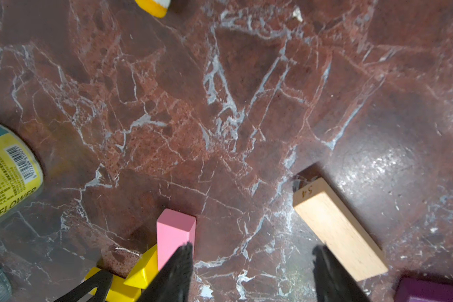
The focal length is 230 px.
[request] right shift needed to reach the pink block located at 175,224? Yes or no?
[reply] No.
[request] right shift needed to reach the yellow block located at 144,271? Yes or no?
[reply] No.
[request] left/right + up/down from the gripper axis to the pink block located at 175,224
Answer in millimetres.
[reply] Move 63 mm left and 63 mm down.
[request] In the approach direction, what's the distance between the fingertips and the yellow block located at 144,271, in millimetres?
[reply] The yellow block located at 144,271: 59 mm.
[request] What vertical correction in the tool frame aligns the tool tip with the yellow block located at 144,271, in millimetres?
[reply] Move 105 mm down.
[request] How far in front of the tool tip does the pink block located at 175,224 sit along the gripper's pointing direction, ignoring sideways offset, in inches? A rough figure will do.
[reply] 3 in forward.
